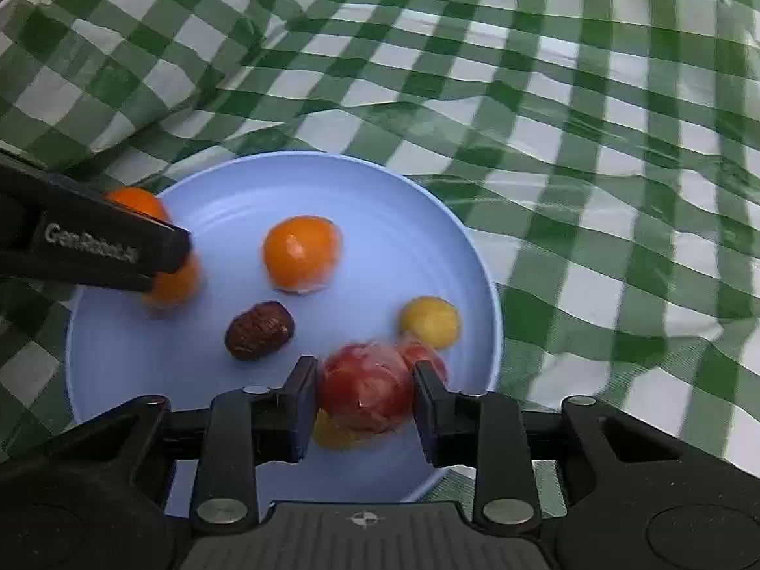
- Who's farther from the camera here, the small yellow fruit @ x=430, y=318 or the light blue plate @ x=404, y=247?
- The light blue plate is further.
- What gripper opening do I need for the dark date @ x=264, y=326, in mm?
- About 22 millimeters, judging by the image.
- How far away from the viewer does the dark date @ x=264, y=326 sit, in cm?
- About 20.6 centimeters.
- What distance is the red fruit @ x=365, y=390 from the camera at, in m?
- Somewhere near 0.129 meters.
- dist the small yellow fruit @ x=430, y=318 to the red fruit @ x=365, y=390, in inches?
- About 3.1 inches, straight-line.
